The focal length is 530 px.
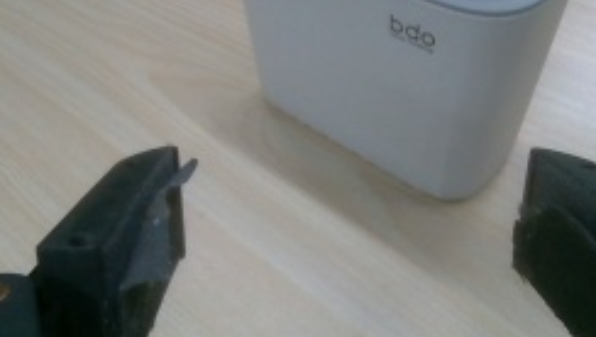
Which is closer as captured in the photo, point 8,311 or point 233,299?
point 8,311

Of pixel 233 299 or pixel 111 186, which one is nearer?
pixel 111 186

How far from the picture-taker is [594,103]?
305 millimetres

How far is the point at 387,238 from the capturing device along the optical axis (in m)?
0.255

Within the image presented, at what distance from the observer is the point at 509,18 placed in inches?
6.85

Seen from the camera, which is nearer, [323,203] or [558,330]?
[558,330]

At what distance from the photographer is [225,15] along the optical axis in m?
0.382

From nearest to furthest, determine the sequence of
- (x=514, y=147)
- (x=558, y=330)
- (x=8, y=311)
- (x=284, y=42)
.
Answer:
(x=8, y=311), (x=558, y=330), (x=284, y=42), (x=514, y=147)

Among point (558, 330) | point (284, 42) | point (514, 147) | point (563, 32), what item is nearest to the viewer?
point (558, 330)

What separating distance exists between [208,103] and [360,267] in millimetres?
141

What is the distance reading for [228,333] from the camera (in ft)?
0.752

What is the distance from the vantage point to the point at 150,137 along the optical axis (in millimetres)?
307

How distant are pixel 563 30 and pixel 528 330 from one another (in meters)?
0.219

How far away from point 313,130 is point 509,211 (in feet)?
0.358

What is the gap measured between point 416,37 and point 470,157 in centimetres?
6.7

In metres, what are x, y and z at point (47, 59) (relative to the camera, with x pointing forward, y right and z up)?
(0.361, -0.172, 0.075)

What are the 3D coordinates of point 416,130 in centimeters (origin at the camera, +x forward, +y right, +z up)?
(23.1, 5.2, 1.7)

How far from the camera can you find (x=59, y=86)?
0.341 metres

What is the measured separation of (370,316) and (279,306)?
3.9 centimetres

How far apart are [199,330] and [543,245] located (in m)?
0.173

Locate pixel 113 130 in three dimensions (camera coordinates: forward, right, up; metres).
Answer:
(0.313, -0.109, 0.022)

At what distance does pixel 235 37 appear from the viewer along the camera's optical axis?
0.364 meters

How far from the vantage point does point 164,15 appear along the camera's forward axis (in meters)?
0.386
